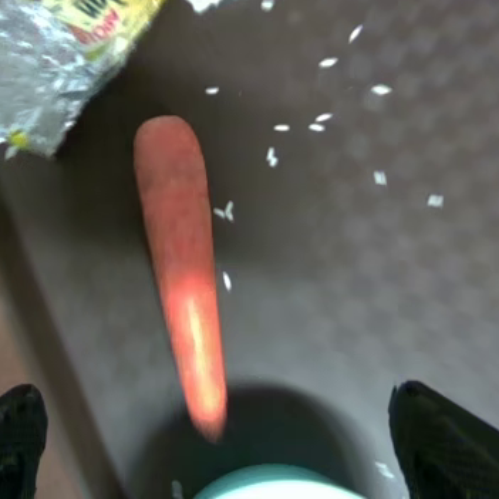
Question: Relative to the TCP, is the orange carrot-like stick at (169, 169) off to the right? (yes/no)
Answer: No.

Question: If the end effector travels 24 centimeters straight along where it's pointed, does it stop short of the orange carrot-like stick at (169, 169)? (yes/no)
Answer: No.

